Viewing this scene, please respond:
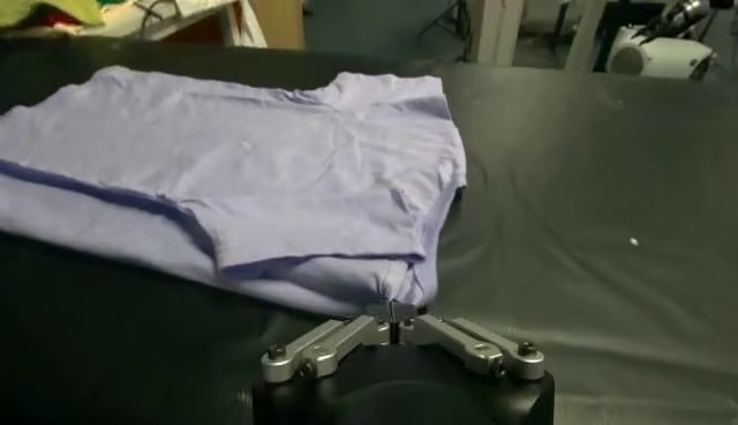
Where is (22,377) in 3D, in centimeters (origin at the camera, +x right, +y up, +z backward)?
(-21.9, -9.9, -23.6)

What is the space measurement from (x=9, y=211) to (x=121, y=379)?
0.209 meters

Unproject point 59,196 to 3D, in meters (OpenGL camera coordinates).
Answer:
(-0.281, 0.020, -0.337)

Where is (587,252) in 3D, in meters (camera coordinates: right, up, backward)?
(0.172, -0.026, -0.301)

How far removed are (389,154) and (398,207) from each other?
0.098 metres

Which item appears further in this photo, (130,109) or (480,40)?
(480,40)

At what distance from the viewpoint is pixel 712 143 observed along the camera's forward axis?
413 mm

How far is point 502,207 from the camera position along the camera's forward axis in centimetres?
34.2

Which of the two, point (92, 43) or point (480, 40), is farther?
point (480, 40)

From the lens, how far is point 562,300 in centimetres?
26.6

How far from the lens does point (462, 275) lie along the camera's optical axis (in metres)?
0.284

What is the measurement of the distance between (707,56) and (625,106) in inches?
98.94

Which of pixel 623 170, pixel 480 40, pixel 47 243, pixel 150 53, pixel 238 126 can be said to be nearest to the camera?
pixel 47 243

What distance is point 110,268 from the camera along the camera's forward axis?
297 millimetres

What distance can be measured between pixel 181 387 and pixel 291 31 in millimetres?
2786

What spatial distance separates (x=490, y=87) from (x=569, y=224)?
278 millimetres

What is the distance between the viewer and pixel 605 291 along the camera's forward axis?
0.891 feet

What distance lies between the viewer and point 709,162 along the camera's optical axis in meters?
0.388

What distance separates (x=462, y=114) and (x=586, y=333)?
0.996ft

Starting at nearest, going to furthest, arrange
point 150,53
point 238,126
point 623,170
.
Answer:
point 623,170
point 238,126
point 150,53

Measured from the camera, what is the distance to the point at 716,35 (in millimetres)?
2746

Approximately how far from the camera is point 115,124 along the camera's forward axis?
1.442 feet

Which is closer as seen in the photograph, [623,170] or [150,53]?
[623,170]
